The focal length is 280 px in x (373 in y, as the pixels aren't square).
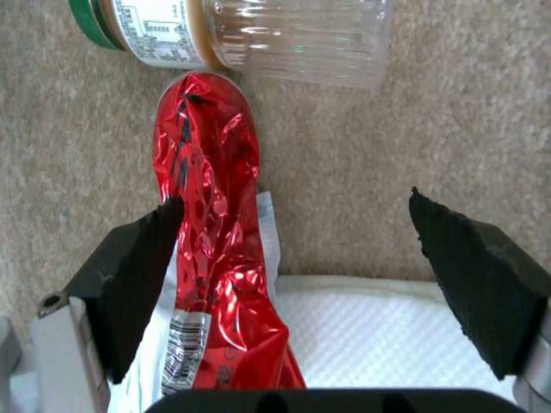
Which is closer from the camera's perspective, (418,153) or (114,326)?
(114,326)

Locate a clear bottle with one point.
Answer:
(258,35)

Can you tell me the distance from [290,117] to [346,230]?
58 millimetres

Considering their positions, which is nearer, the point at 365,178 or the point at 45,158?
the point at 365,178

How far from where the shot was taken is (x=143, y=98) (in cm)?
19.2

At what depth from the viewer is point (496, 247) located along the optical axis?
8.2cm

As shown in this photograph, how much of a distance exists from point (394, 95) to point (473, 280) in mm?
83

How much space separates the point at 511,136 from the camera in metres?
0.13

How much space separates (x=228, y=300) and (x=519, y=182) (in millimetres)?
138

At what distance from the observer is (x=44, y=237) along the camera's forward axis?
232 mm

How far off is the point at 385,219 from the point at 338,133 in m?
0.04

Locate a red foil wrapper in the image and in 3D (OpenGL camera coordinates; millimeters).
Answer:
(212, 229), at (-27, -7, -118)

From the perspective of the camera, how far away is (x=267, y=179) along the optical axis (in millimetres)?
167

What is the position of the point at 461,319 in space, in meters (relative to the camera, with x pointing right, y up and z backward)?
(0.062, -0.028, -0.093)

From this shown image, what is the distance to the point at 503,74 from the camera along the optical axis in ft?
0.42

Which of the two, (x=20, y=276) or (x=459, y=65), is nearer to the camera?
(x=459, y=65)

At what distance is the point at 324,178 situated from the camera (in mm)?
157

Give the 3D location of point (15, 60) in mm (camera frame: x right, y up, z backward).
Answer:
(-214, 91, -226)

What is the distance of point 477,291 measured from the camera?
0.281 ft
